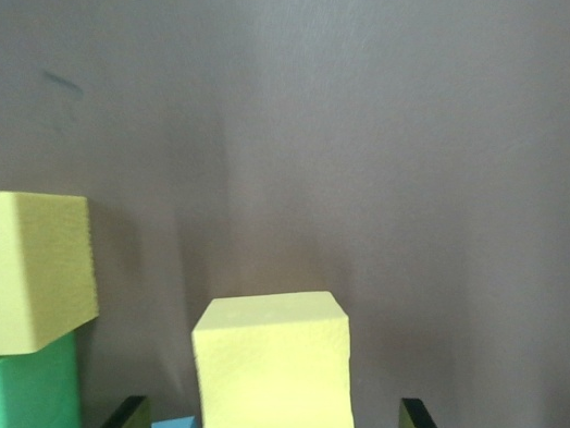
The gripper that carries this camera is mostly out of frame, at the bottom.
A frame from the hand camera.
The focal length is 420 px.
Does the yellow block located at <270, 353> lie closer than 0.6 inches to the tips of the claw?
No.

